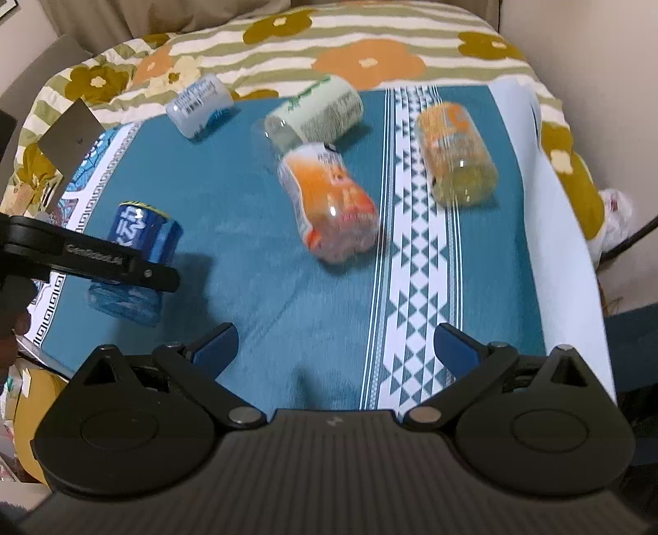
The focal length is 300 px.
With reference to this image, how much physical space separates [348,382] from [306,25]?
1.056m

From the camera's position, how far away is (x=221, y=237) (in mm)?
278

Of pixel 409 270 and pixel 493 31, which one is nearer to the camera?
pixel 409 270

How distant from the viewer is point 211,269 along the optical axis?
0.264 metres

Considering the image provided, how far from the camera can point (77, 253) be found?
0.374 ft

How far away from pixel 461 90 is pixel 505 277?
10.30 inches

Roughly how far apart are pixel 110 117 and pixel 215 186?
0.950m

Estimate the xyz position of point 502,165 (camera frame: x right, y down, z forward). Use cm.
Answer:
(17.2, -8.9, 27.1)

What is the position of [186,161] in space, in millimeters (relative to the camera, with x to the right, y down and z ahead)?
(-183, -113, 339)

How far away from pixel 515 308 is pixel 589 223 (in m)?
0.335

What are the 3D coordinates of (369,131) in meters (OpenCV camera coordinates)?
(0.039, -0.132, 0.315)

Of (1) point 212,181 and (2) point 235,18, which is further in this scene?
(2) point 235,18

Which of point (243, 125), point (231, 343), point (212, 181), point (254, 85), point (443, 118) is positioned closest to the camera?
point (231, 343)

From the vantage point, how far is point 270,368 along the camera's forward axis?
0.218 meters

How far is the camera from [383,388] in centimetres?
20.1

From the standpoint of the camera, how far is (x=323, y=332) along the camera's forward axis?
225 millimetres

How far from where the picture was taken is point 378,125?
31.7 cm

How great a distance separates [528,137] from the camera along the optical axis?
23.8 centimetres

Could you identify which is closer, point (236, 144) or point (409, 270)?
point (409, 270)

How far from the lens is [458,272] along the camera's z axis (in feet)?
0.757

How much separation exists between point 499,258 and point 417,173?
111 millimetres

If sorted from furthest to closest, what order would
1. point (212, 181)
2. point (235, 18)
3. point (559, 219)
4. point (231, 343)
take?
point (235, 18)
point (212, 181)
point (559, 219)
point (231, 343)

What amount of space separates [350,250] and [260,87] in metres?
0.676
